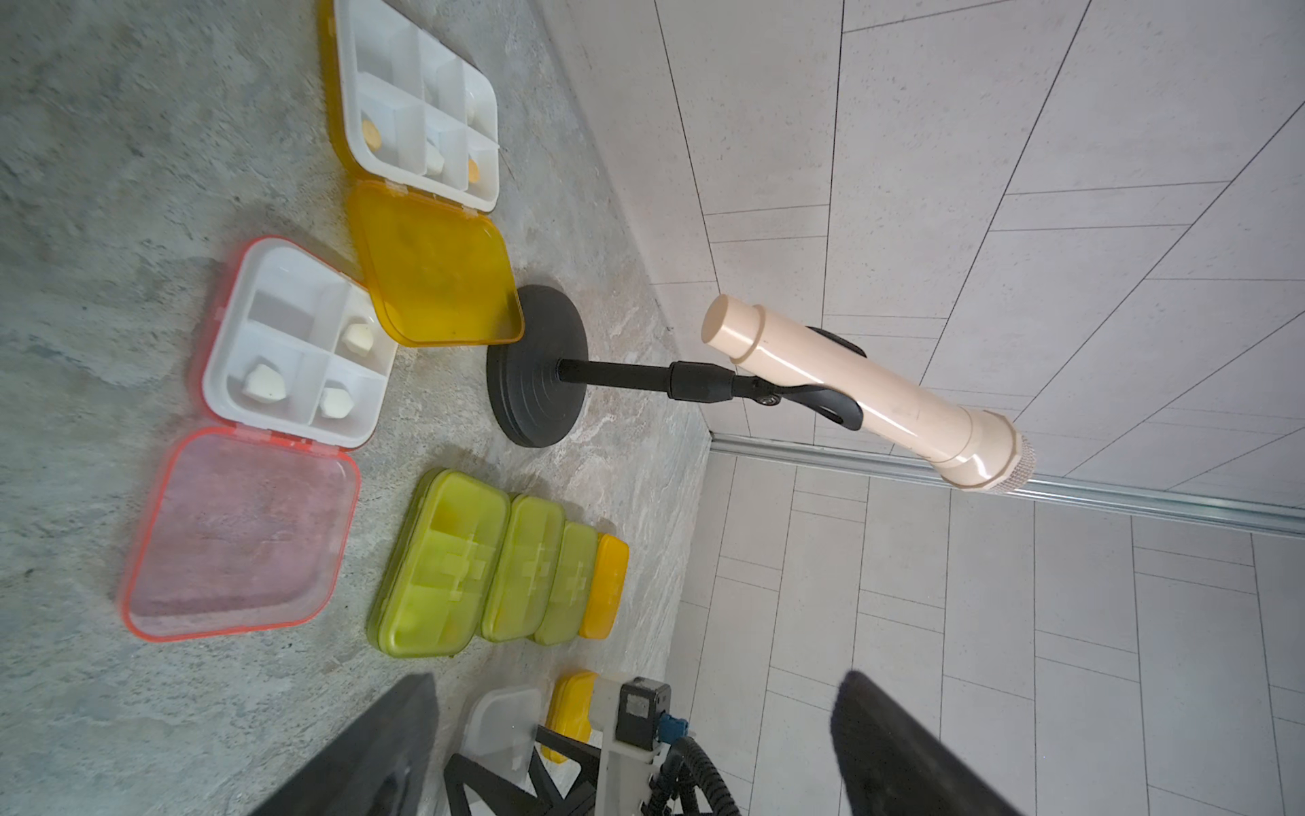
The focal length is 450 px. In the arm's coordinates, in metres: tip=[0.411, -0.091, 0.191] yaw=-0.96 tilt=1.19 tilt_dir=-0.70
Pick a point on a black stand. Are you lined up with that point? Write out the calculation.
Black stand: at (541, 369)
Going straight down, the gripper lands at: (176, 540)
Gap right in the image ≈ 0.198 m
Gap up in the image ≈ 0.036 m
Image right, in the arm's axes = (cos(yaw), sin(yaw)) = (cos(-0.96), sin(-0.96)) = (0.574, -0.819)
Image up, in the arm's axes = (-sin(yaw), cos(yaw)) = (0.819, 0.574)
Move = gap right × image right + gap up × image up = 0.198 × (0.574, -0.819) + 0.036 × (0.819, 0.574) = (0.143, -0.141) m
Target = tip + move = (0.411, -0.091) + (0.143, -0.141) = (0.554, -0.232) m
Distance to move = √(0.143² + (-0.141)²) = 0.201 m
Lined up (within 0.02 m)? 0.201 ≥ 0.02, so no
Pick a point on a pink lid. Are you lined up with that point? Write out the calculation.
Pink lid: at (247, 531)
Going straight down, the gripper lands at: (176, 540)
Gap right in the image ≈ 0.021 m
Gap up in the image ≈ -0.006 m
Image right, in the arm's axes = (cos(yaw), sin(yaw)) = (cos(-0.96), sin(-0.96)) = (0.574, -0.819)
Image up, in the arm's axes = (-sin(yaw), cos(yaw)) = (0.819, 0.574)
Move = gap right × image right + gap up × image up = 0.021 × (0.574, -0.819) + (-0.006) × (0.819, 0.574) = (0.007, -0.021) m
Target = tip + move = (0.411, -0.091) + (0.007, -0.021) = (0.418, -0.112) m
Distance to move = √(0.007² + (-0.021)²) = 0.022 m
Lined up (within 0.02 m)? 0.022 ≥ 0.02, so no
